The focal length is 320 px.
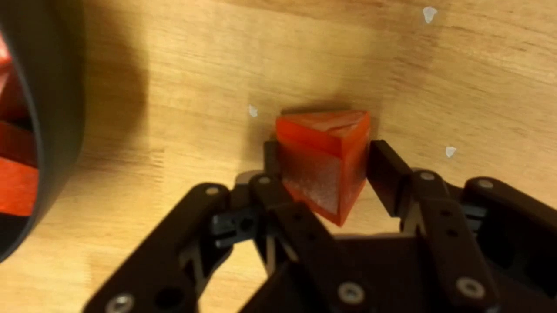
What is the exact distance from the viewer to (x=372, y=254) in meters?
0.089

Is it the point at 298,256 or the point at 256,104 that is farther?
the point at 256,104

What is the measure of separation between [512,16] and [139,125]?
198 mm

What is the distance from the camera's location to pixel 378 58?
16.0cm

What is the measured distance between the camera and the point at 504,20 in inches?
5.86

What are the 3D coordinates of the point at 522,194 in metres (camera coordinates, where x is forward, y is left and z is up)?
(0.112, -0.086, -0.013)

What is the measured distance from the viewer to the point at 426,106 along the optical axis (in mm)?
166

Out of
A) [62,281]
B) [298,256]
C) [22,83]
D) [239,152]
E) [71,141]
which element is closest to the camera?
[298,256]

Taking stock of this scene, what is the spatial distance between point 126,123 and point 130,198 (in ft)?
0.161

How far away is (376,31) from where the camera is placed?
6.12 inches

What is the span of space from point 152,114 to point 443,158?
16.4cm

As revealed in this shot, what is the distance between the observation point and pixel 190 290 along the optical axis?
0.252ft

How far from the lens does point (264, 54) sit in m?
0.164

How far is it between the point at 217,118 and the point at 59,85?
0.074m

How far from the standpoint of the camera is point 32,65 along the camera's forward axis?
0.112 meters

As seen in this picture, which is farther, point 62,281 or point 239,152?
point 62,281

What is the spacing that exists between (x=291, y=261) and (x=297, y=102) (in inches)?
4.05

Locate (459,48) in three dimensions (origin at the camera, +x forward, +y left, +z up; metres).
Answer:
(0.155, -0.088, 0.053)

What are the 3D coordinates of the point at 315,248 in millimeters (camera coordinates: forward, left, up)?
(82, -10, -23)

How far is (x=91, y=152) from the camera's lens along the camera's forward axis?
192 mm

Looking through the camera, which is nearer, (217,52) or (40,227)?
(217,52)

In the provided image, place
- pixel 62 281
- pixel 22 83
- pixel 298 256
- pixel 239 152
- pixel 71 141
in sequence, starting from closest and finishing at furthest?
pixel 298 256 < pixel 22 83 < pixel 71 141 < pixel 239 152 < pixel 62 281

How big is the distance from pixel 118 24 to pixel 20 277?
203 millimetres
